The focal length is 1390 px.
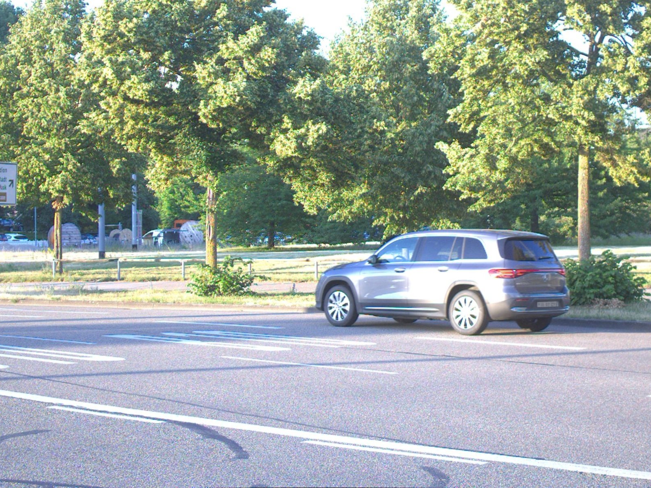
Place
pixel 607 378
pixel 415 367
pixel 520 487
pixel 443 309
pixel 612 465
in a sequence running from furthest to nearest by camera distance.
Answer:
pixel 443 309 → pixel 415 367 → pixel 607 378 → pixel 612 465 → pixel 520 487

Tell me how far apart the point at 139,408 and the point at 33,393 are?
5.54 feet

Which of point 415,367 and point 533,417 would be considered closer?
point 533,417

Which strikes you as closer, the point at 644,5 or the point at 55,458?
the point at 55,458

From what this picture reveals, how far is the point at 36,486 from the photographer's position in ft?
27.3

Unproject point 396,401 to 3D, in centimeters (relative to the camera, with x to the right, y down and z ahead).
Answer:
(65, 146, 1296)

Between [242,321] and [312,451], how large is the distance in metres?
15.2

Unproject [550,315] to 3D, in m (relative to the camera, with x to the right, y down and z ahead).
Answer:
(3.38, 1.07, 20.98)

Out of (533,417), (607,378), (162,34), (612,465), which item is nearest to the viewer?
(612,465)

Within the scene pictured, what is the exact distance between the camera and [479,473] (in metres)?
9.06

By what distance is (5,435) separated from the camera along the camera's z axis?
10.5 meters

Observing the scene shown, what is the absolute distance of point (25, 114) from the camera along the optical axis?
45682 mm

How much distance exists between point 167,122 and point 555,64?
11418 millimetres

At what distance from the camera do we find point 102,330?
2283 cm

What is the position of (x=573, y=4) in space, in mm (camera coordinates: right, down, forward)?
(4539, -4354, 25563)

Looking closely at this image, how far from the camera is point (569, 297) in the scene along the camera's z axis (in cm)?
2110

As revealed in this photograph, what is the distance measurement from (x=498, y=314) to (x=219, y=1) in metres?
13.8

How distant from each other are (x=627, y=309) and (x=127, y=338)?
33.0 feet

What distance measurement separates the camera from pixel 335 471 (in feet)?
29.6

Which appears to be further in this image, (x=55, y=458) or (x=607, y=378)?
(x=607, y=378)

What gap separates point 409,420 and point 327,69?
893 inches

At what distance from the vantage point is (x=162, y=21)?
3206 centimetres

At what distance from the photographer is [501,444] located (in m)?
10.3
